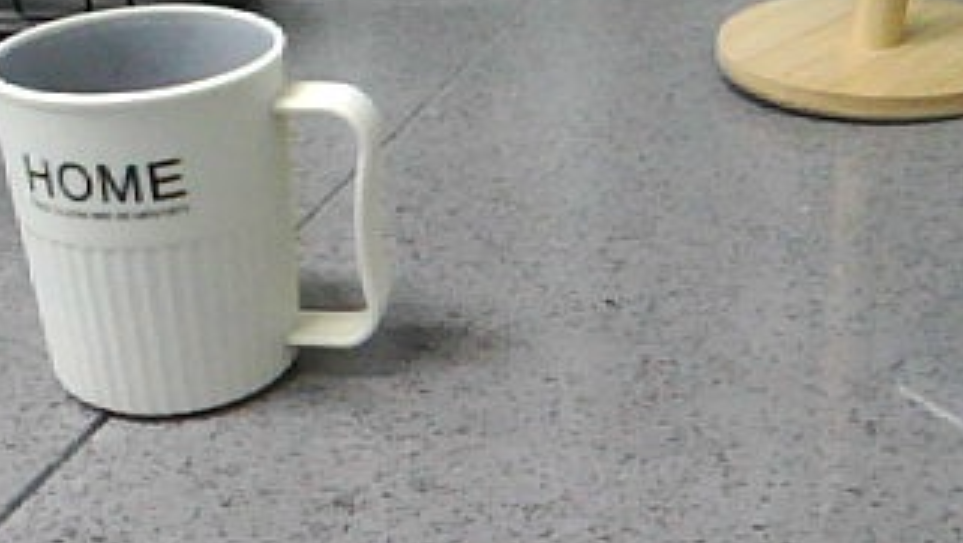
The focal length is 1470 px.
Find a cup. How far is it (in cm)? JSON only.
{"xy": [145, 115], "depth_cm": 36.8}
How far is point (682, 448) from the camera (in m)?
0.395
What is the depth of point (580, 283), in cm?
48.0
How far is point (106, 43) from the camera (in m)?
0.428
